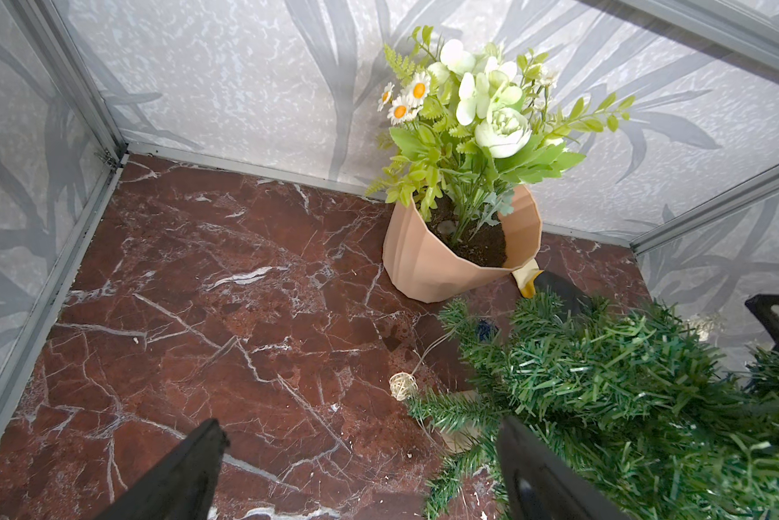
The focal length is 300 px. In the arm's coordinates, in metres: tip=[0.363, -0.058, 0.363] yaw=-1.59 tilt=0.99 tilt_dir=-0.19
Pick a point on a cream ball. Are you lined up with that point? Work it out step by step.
Cream ball: at (403, 385)
Where the gripper would land if it went straight down: (289, 436)
Gap right in the image ≈ 0.118 m
Gap up in the image ≈ 0.049 m
Image right, in the arm's axes = (cos(yaw), sin(yaw)) = (cos(-1.59), sin(-1.59)) = (-0.019, -1.000)
Image up, in the arm's axes = (-sin(yaw), cos(yaw)) = (1.000, -0.019)
Move = gap right * image right + gap up * image up = 0.118 * (-0.019, -1.000) + 0.049 * (1.000, -0.019) = (0.047, -0.119) m
Goal = tip + move = (0.363, -0.058) + (0.047, -0.119) = (0.410, -0.177) m
Distance to move = sqrt(0.047^2 + (-0.119)^2) = 0.128 m
Lined up (within 0.02 m)? 0.128 >= 0.02, so no
